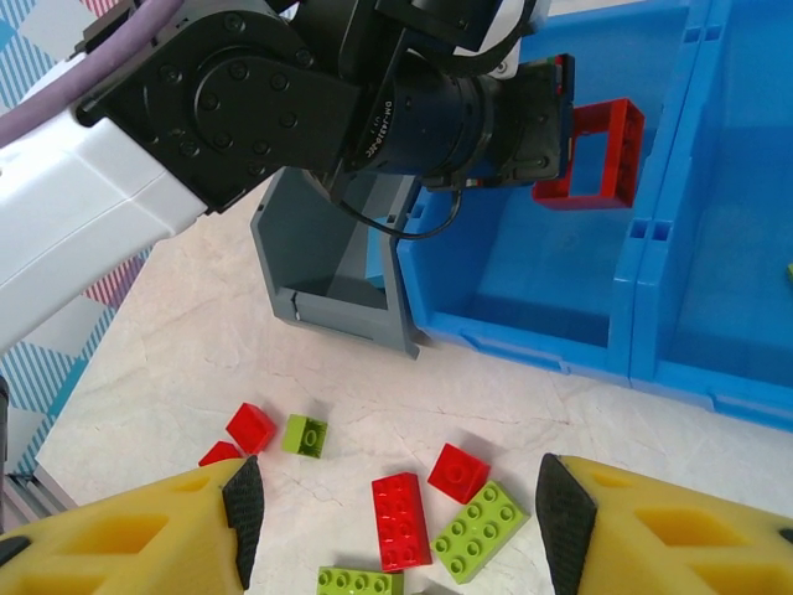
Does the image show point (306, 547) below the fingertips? Yes.
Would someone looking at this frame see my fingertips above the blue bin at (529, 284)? No.
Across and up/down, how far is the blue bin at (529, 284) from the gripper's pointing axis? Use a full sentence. In the tool frame, pointing the fingers straight at the blue bin at (529, 284) calls for a shift of 11.0 centimetres to the right and 9.2 centimetres down.
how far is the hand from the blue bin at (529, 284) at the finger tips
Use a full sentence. The gap from the gripper tips to the blue bin at (529, 284) is around 32.7 centimetres.
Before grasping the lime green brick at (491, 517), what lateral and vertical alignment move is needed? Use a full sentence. In the wrist camera view, aligning the jaws with the lime green brick at (491, 517) takes a move of 6.5 centimetres to the right and 20.1 centimetres down.
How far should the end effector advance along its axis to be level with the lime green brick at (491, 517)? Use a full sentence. The gripper's remaining advance to be level with the lime green brick at (491, 517) is 15.9 centimetres.
